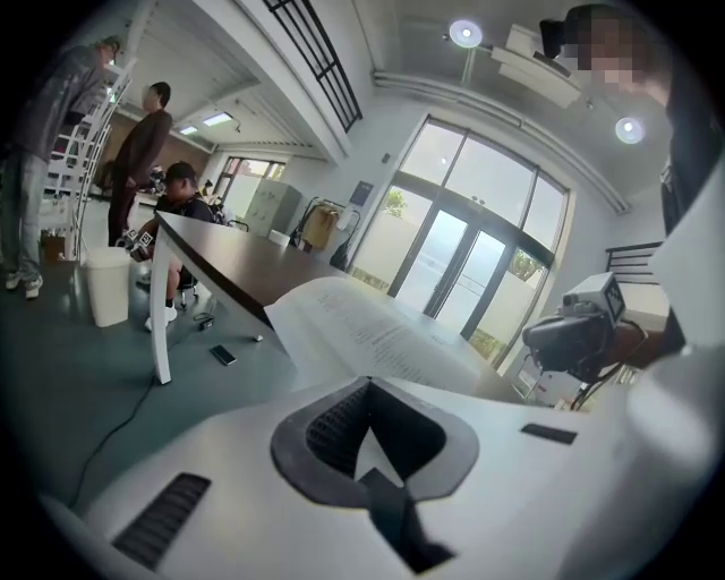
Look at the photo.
<question>Depth to the point at [466, 176], please. Report lengths in metres. Digits only.</question>
<answer>2.68</answer>
<question>Is it the point at [408, 254] or the point at [306, 221] that's closer to the camera?</question>
<answer>point at [306, 221]</answer>
<question>If you measured straight from the point at [493, 263] to the point at [408, 254] with a ruler, what would you get? Report lengths in metres. Digits only.</question>
<answer>1.59</answer>
<question>quick check: the point at [323, 368] or the point at [469, 209] closer to cam?</question>
<answer>point at [323, 368]</answer>
<question>Camera-to-point at [335, 146] range? Report lengths in metres. Digits only.</question>
<answer>2.56</answer>
<question>Estimate how far from the lens the point at [493, 263] is. Report lengths in metres. Digits only.</question>
<answer>2.68</answer>
